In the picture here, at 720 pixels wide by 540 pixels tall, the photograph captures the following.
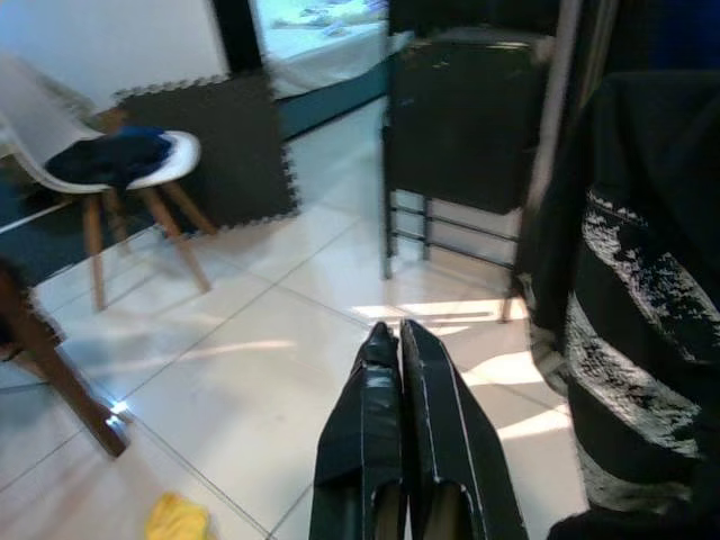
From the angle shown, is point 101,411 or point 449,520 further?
point 101,411

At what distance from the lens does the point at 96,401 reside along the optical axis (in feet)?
3.060

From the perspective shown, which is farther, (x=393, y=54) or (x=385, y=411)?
(x=393, y=54)

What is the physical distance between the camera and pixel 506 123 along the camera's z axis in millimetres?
935

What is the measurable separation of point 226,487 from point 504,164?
0.867 meters

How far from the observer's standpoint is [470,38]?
93.6 centimetres

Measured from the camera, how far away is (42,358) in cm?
83.5

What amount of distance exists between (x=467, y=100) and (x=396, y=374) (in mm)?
984

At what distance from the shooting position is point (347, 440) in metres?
0.068

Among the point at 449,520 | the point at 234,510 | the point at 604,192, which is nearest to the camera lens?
the point at 449,520

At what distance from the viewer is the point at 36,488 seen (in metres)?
0.949

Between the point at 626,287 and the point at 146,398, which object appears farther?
the point at 146,398

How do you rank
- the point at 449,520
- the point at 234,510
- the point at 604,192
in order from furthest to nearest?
the point at 234,510 → the point at 604,192 → the point at 449,520

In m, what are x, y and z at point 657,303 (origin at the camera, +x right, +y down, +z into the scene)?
(0.197, 0.023, 0.307)

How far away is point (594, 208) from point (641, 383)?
129 millimetres

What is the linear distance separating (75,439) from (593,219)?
116.1 centimetres

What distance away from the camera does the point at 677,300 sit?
300 mm

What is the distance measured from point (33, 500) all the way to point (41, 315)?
0.396 meters

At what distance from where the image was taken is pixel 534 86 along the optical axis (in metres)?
0.902

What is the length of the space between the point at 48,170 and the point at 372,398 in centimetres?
139.9

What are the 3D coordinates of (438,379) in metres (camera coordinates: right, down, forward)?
(0.013, 0.019, 0.080)

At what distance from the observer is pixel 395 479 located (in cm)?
6.3

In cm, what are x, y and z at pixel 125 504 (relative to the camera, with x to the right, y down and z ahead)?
(-47.0, 46.5, 89.9)
